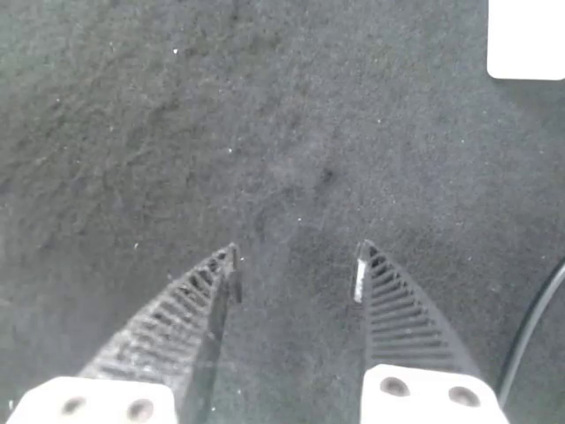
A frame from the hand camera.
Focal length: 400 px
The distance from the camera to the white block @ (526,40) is 14.9 centimeters.
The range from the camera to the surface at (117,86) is 16.1 centimeters.
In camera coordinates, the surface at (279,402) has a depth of 14.7 centimeters.
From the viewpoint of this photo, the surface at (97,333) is 15.5 centimeters away.
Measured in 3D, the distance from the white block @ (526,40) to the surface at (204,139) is 12.7 centimeters.
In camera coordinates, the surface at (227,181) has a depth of 15.5 centimeters.
